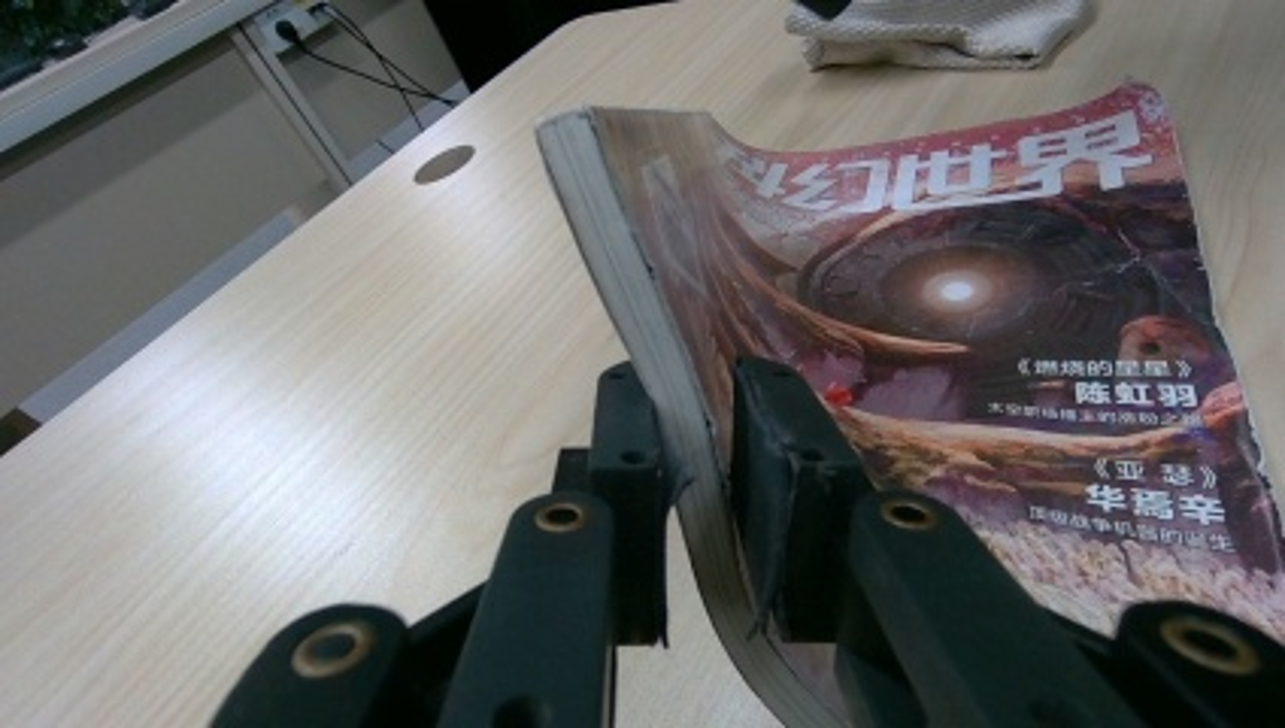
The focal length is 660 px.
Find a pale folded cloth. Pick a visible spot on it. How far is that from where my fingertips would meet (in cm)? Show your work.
Where the fingertips would meet: pixel (698, 408), depth: about 11.4 cm
Pale folded cloth: pixel (944, 34), depth: about 33.2 cm
Ahead = object depth - fingertip depth = 33.2 - 11.4 = 21.8 cm
Right of the fingertips: about 14.4 cm
Down from the fingertips: about -17.5 cm
Straight-line distance = sqrt(ahead^2 + right^2 + down^2) = sqrt(21.8^2 + 14.4^2 + (-17.5)^2) = 31.4 cm
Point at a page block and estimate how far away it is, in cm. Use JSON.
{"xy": [668, 347], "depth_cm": 9.2}
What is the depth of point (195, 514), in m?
0.286
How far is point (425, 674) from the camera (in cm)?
6.3
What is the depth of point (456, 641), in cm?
6.6
